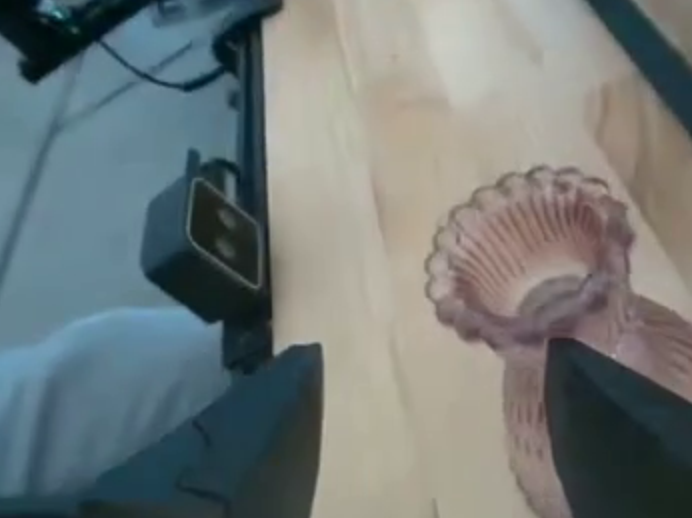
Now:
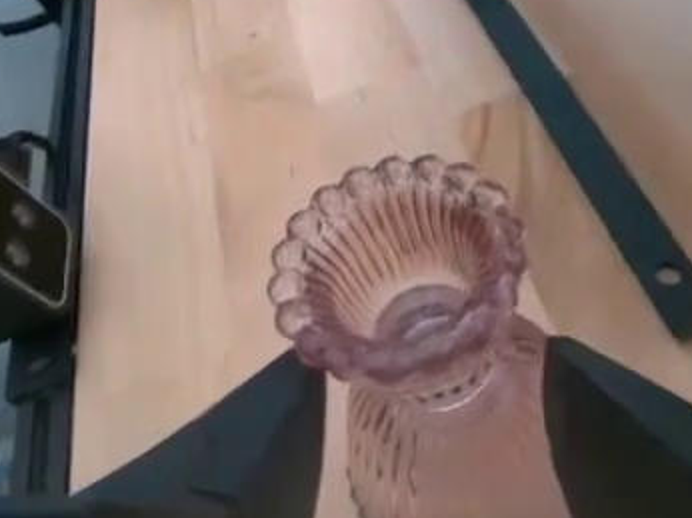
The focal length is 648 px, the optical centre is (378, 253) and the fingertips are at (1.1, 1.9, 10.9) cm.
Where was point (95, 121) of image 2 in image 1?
[270, 146]
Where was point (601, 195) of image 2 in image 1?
out of view
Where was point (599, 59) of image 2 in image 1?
out of view
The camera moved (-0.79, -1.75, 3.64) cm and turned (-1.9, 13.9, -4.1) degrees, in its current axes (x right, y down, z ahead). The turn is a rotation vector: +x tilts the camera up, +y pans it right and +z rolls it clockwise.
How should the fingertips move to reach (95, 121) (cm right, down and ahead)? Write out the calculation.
In image 1: (270, 146)
Lens distortion: small, but the point shifts too little to triangulate reliably
Depth by eye ≈ 30.0 cm
Right of the camera = (x - centre x) · depth / focal length = (95 - 378) · 30.0 / 648 = -13.1 cm
Down from the camera = (y - centre y) · depth / focal length = (121 - 253) · 30.0 / 648 = -6.1 cm
From the fingertips = (right, down, depth) - fingertips = (-13.1, -6.1, 30.0) - (1.1, 1.9, 10.9) = (-14.2, -8.0, 19.1) cm
Would closing now pinch that exact spot? no
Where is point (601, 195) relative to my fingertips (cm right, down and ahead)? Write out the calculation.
In image 1: out of view, so can't triangulate
Depth by eye ≈ 20.0 cm
Right of the camera = (x - centre x) · depth / focal length = (601 - 378) · 20.0 / 648 = 6.9 cm
Down from the camera = (y - centre y) · depth / focal length = (195 - 253) · 20.0 / 648 = -1.8 cm
From the fingertips = (right, down, depth) - fingertips = (6.9, -1.8, 20.0) - (1.1, 1.9, 10.9) = (5.8, -3.7, 9.1) cm
Would closing now pinch that exact spot? no
